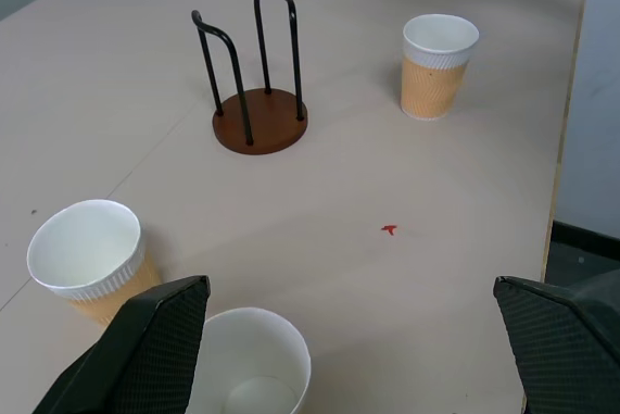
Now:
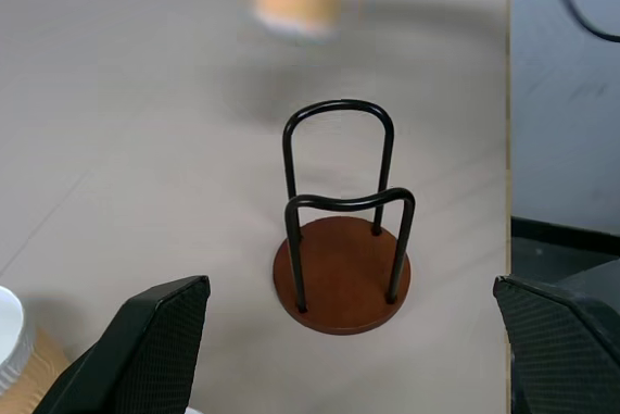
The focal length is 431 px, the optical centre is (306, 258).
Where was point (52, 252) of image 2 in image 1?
[142, 193]
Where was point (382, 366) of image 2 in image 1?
[422, 318]
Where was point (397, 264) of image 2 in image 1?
moved
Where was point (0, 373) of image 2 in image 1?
[122, 270]
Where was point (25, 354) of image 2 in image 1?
[139, 260]
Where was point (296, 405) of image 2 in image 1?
[345, 340]
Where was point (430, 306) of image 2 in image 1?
[471, 274]
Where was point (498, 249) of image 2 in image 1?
[540, 232]
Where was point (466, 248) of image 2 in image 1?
[510, 228]
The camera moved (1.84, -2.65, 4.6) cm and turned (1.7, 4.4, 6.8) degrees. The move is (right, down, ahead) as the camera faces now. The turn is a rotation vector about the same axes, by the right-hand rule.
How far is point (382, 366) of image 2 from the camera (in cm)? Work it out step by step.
Same point in image 1: (422, 318)
Lens distortion: small
With the camera's turn undone = (422, 318) rotated by (-1.7, -4.4, -6.8) degrees = (395, 318)
Disparity in y = 318 - 366 = -48 px
Pixels from centre = 318 - 258 = 60 px
Depth = (focal length × move down - pixels from centre × move ahead) / disparity = (431 × (-2.65) - 60 × 4.6) / (-48) = (-1142.15 - 276) / (-48) = -1418.15 / (-48) = 29.5 cm
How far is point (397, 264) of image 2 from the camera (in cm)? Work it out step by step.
Same point in image 1: it moved, so can't triangulate
Depth by eye ≈ 25.9 cm
